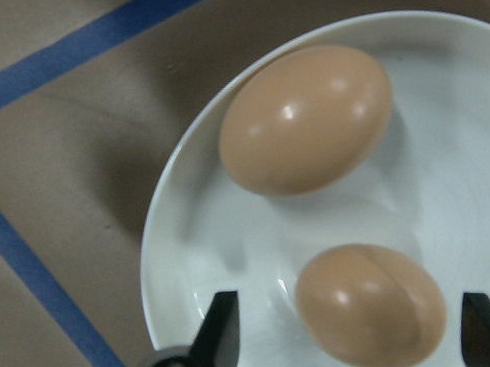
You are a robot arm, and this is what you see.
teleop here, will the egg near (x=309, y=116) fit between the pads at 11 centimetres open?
yes
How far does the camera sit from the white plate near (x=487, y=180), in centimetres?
about 19 centimetres
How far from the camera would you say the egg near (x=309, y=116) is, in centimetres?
about 14 centimetres
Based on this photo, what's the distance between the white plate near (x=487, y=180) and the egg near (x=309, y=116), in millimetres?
about 91 millimetres
